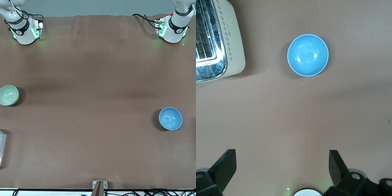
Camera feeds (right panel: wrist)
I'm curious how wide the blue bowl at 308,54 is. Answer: 13.8 centimetres or so.
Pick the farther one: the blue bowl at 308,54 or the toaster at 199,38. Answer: The blue bowl sits farther back.
